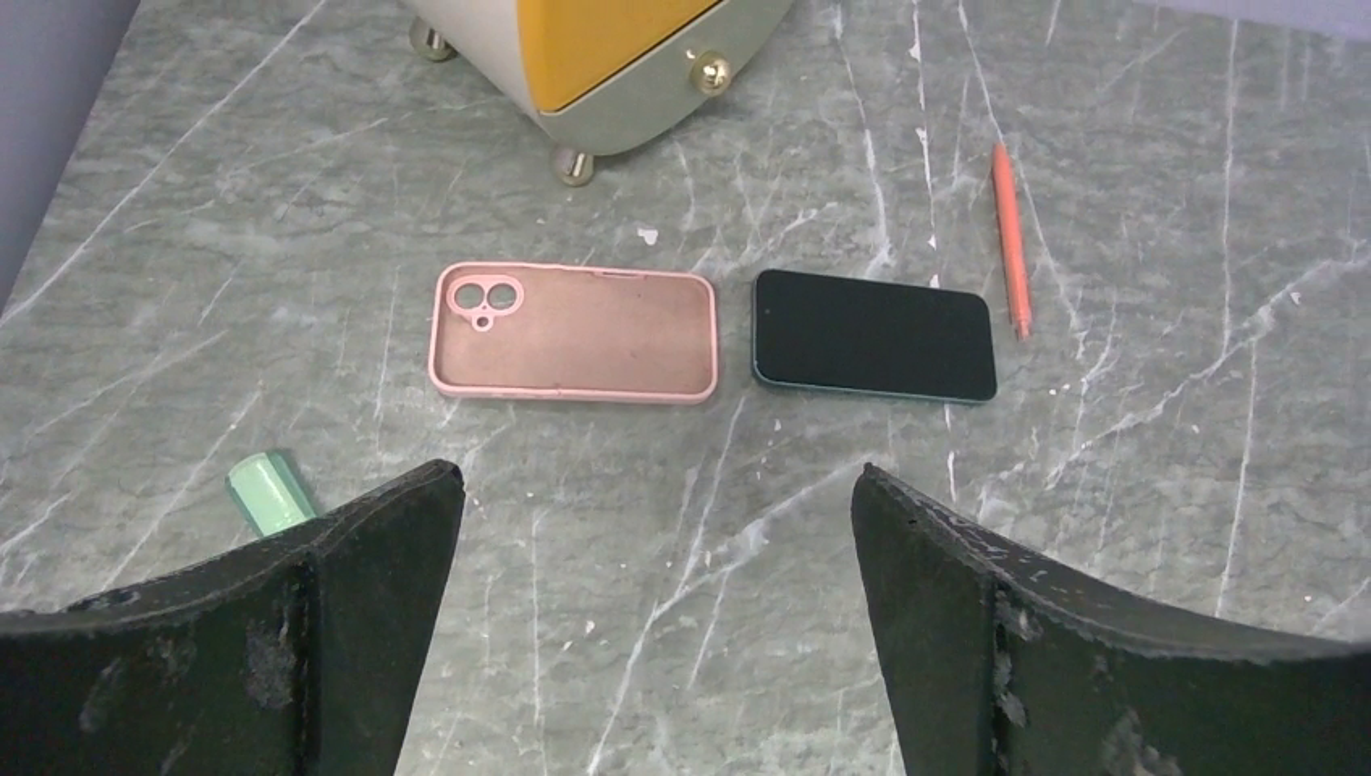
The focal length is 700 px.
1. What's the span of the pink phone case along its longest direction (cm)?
15.6 cm
